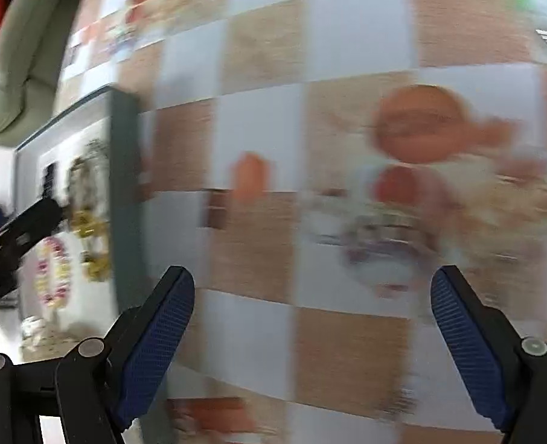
distance from camera to the spot at pixel (437, 64) ... 166 mm
the spot at pixel (187, 92) to the spot at pixel (169, 239) straight line ... 107 mm
the spot at pixel (169, 239) depth estimate ... 260 mm
deeper of the spot at pixel (498, 245) and the spot at pixel (214, 429) ... the spot at pixel (214, 429)
